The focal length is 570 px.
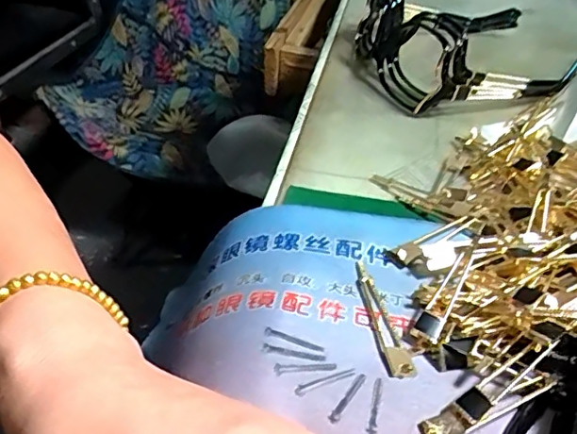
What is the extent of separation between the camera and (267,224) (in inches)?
11.71

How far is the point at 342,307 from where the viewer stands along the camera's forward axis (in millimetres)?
256

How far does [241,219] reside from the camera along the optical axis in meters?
0.31

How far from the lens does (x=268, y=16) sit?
4.263 ft

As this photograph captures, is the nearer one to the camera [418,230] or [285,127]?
[418,230]

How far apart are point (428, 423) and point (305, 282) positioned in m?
0.08

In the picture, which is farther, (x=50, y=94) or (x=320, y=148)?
(x=50, y=94)

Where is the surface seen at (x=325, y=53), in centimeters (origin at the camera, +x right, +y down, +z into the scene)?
(3.1, -13.6, 46.9)

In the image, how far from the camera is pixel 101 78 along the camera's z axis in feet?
3.92

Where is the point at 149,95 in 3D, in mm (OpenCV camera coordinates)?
(-299, -260, 1214)

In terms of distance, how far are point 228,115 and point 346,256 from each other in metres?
1.02

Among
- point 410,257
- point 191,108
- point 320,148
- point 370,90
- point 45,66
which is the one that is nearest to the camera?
point 410,257

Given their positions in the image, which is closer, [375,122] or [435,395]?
[435,395]

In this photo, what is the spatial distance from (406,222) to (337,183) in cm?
5.3

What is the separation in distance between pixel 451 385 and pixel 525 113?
25.6cm

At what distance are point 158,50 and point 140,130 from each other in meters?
0.23

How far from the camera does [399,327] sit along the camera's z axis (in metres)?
0.25

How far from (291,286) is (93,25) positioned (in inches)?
53.26

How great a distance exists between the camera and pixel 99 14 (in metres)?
1.44

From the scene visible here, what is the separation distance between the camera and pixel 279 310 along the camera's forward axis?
0.25 m

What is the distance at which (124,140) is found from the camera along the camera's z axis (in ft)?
3.69

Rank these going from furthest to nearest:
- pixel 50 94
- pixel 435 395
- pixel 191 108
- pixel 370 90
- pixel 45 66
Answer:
pixel 45 66 → pixel 191 108 → pixel 50 94 → pixel 370 90 → pixel 435 395

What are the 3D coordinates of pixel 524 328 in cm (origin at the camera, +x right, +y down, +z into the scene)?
(9.7, 4.6, 23.3)
